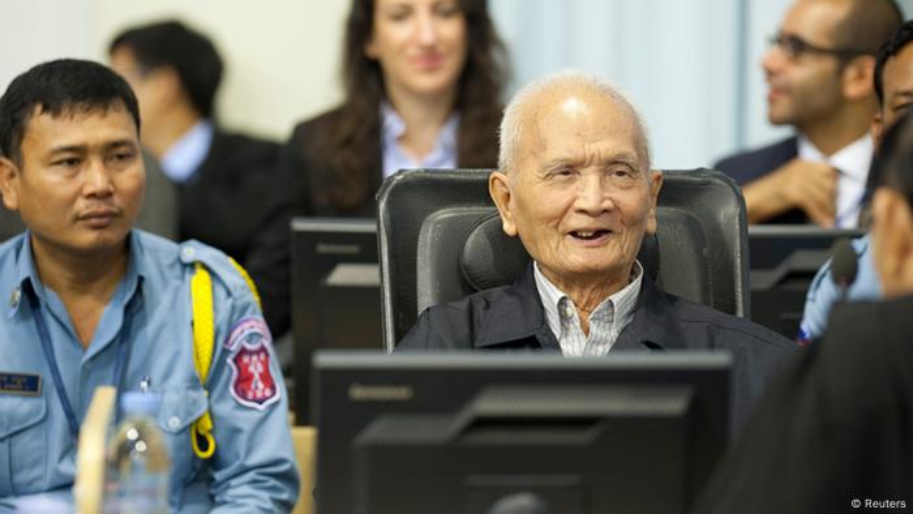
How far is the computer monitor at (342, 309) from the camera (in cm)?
608.2
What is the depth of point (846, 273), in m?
4.86
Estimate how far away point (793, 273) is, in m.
5.88
